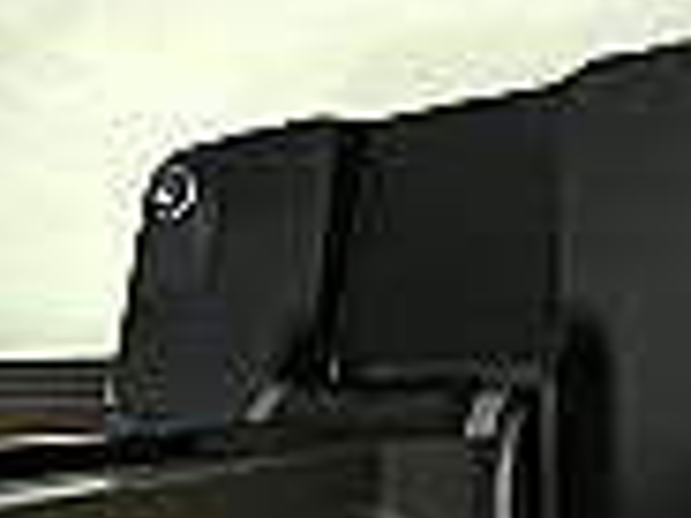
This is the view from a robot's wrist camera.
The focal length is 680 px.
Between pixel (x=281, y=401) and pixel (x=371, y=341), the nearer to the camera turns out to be pixel (x=281, y=401).
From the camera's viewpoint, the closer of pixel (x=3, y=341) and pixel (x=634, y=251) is pixel (x=634, y=251).
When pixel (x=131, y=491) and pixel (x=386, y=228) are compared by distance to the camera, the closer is pixel (x=131, y=491).
